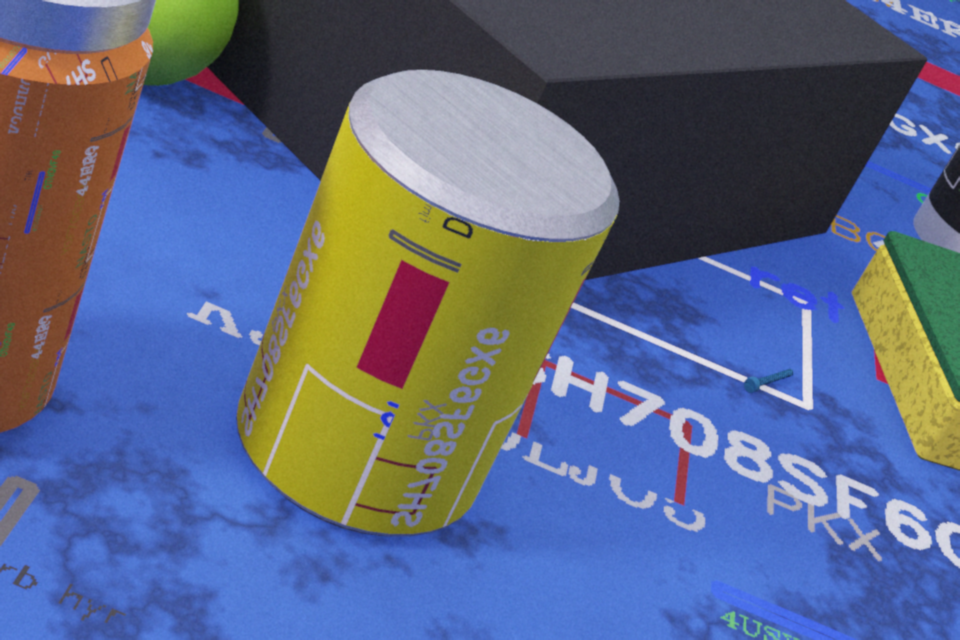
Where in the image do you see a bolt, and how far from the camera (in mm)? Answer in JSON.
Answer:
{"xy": [756, 383], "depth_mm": 567}

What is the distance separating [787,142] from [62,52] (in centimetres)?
35.3

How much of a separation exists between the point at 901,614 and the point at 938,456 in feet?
0.32

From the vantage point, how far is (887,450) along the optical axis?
0.57 m

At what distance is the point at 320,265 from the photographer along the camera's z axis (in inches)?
15.75

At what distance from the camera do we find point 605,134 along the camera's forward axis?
0.53 metres

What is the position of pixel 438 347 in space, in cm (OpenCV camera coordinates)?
(-1.0, 0.7, 39.3)

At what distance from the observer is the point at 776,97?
59.5 centimetres

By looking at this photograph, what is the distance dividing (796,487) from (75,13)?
0.986 ft

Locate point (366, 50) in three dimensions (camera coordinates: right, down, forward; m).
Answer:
(-0.040, -0.094, 0.549)

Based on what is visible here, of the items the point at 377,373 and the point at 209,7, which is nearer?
the point at 377,373

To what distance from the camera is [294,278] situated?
413 millimetres

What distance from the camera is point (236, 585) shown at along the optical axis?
0.40 m

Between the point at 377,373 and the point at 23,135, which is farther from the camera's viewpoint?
the point at 377,373

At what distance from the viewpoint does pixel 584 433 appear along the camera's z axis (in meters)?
0.51

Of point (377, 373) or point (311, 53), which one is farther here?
point (311, 53)

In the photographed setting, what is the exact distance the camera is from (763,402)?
0.57 meters

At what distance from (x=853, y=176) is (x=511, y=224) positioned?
350 millimetres
